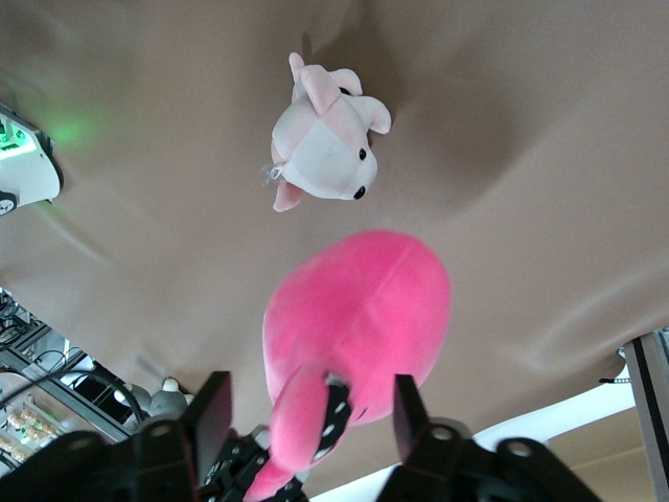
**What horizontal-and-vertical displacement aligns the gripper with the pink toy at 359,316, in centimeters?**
Right: 2.4 cm, then up: 1.3 cm

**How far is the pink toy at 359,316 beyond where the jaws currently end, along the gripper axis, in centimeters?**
10.5 cm

